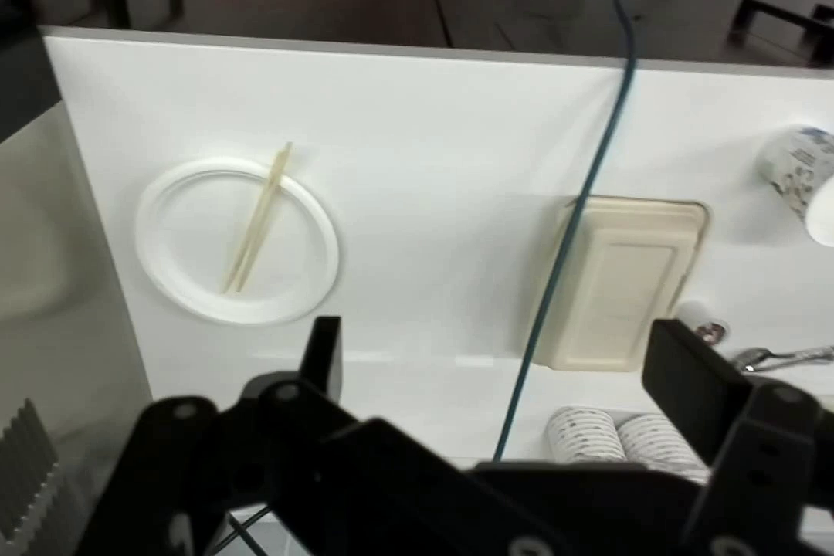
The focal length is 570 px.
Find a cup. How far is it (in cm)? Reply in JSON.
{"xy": [818, 168], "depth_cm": 49.6}
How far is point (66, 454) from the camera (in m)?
0.586
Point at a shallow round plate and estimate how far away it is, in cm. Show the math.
Position in the image: (198, 201)
Endpoints: (136, 241), (337, 241)
Size in the image = 337 - 136 = 201 px
Actual size ≈ 22.5 cm
Depth = focal length · actual size / size in the image = 570 · 22.5 / 201 = 63.8 cm
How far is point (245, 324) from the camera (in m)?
0.706
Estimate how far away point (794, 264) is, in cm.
65.9
